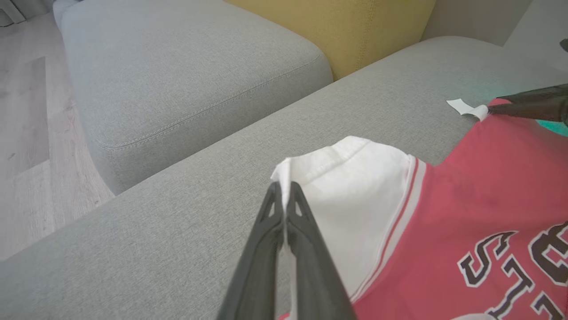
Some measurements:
How far does the camera sit from the yellow cushion near (354, 31)?

Around 505 mm.

How long would a straight line from point (471, 50) to point (98, 57) be?

Around 849 mm.

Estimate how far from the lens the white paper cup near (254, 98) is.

White paper cup not found.

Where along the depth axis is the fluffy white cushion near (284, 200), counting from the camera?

Not in view.

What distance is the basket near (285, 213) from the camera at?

Not in frame.

In this image, is point (190, 196) over 590 mm away from the camera?

No.

